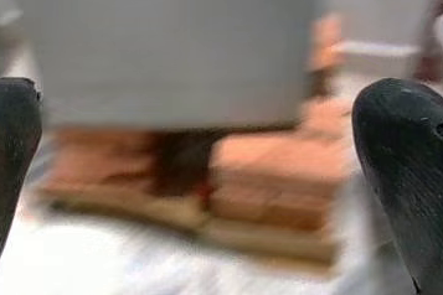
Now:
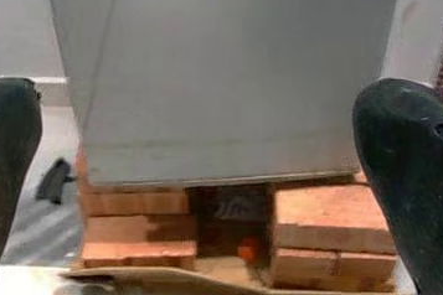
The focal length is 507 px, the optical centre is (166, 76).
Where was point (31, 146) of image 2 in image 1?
on the gripper
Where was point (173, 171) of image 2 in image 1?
[123, 105]
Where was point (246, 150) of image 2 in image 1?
[191, 90]
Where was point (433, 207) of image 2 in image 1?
on the gripper
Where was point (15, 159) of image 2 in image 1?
on the gripper
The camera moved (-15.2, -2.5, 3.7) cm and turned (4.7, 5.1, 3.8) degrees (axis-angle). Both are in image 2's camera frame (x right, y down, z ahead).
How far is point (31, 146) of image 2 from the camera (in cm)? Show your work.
Same point in image 1: it moves with the camera, so can't triangulate
Depth by eye ≈ 10.0 cm
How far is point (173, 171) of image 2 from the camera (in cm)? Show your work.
Same point in image 1: (123, 105)
Lens distortion: small
Without the rotation = (123, 105) rotated by (-4.7, -5.1, -3.8) degrees = (80, 152)
Parallax in x = 80 − 173 = -93 px
Pixels from centre = 80 − 166 = -86 px
Depth = (focal length × move right − pixels from centre × move ahead) ÷ parallax = (507 × (-15.2) − (-86) × 3.7) ÷ (-93) = (-7706.4 − (-318.2)) ÷ (-93) = -7388.2 ÷ (-93) = 79.4 cm
